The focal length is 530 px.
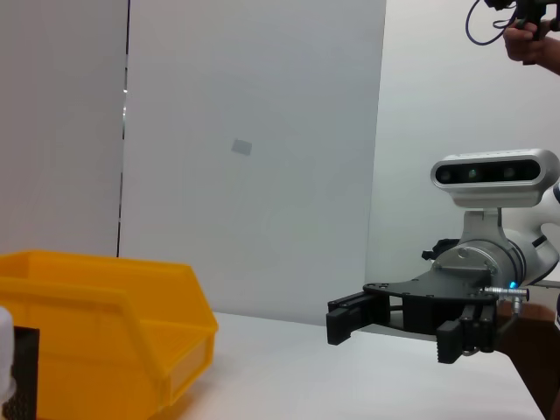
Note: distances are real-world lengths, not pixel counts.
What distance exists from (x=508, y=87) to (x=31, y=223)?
2.534m

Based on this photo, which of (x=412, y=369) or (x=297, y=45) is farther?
(x=297, y=45)

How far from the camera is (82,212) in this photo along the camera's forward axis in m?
0.788

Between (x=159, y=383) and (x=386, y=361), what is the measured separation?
13.86 inches

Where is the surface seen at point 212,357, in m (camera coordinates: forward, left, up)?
(0.541, 0.063, -0.147)

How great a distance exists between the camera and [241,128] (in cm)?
84.1

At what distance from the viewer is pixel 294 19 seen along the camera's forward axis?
0.814 metres

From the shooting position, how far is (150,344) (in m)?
0.418

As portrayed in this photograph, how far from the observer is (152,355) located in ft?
1.372

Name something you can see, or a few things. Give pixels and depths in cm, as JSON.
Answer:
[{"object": "yellow bin", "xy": [97, 332], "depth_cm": 43.0}]

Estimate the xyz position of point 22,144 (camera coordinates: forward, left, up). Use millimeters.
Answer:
(652, 305, 82)

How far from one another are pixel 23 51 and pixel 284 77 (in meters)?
0.364

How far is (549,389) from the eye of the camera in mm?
2388

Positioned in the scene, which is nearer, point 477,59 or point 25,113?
point 25,113

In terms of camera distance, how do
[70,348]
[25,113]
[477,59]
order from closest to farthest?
[70,348] < [25,113] < [477,59]

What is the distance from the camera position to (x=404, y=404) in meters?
0.553

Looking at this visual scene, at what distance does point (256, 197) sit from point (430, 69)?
7.052 ft

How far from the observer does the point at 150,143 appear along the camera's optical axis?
0.871m
